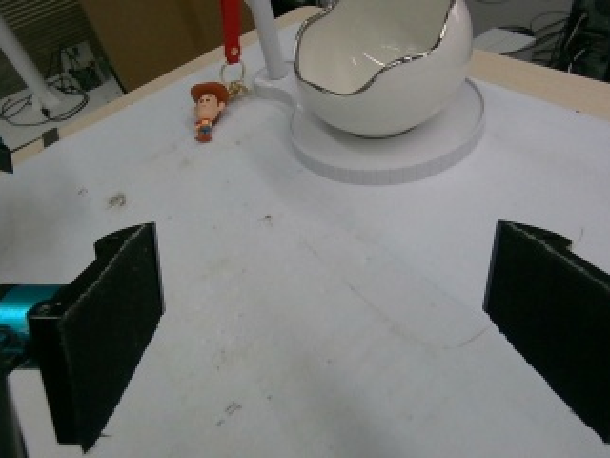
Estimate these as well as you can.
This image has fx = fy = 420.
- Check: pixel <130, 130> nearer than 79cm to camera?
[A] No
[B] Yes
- B
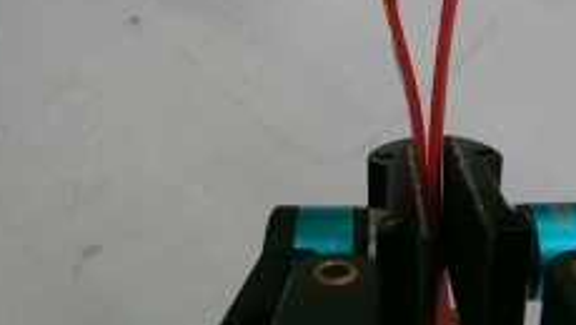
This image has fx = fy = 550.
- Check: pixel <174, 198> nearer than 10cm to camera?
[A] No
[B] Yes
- A
